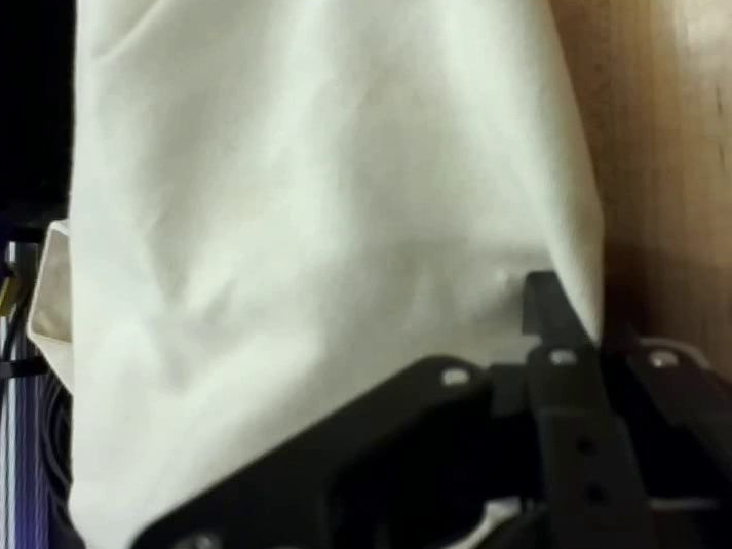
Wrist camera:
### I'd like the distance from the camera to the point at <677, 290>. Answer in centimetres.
The camera is 15.7 centimetres from the point at <677, 290>.

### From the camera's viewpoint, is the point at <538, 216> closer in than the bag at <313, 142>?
yes

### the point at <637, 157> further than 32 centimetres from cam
no

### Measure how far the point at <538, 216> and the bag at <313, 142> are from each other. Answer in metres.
I'd say 0.058 metres.

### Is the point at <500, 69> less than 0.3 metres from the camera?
yes

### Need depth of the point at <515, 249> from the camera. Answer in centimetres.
Approximately 16.3 centimetres.

